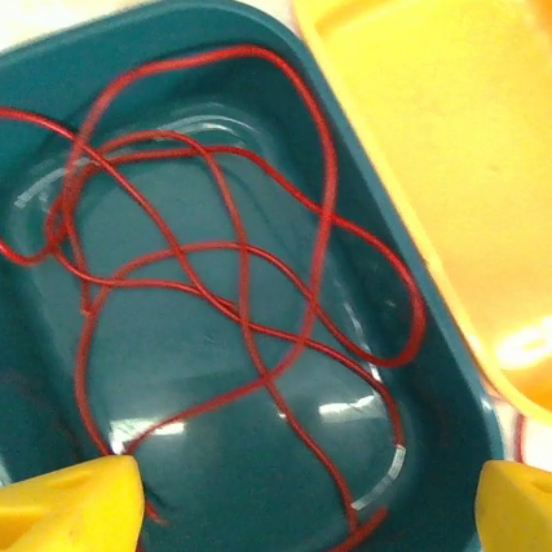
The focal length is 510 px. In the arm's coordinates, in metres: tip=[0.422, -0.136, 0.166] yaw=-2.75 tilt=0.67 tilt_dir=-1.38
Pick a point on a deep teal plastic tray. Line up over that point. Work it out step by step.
Deep teal plastic tray: at (456, 372)
Spot straight below the gripper: (261, 436)
Gap right in the picture ≈ 0.068 m
Gap up in the picture ≈ 0.026 m
Picture right, in the arm's axes = (cos(yaw), sin(yaw)) = (cos(-2.75), sin(-2.75)) = (-0.924, -0.382)
Picture up, in the arm's axes = (-sin(yaw), cos(yaw)) = (0.382, -0.924)
Move = gap right · picture right + gap up · picture up = 0.068 · (-0.924, -0.382) + 0.026 · (0.382, -0.924) = (-0.053, -0.050) m
Goal = tip + move = (0.422, -0.136) + (-0.053, -0.050) = (0.369, -0.186) m
Length of the move = √((-0.053)² + (-0.050)²) = 0.073 m
Lined up before moving (within 0.02 m)? 0.073 ≥ 0.02, so no
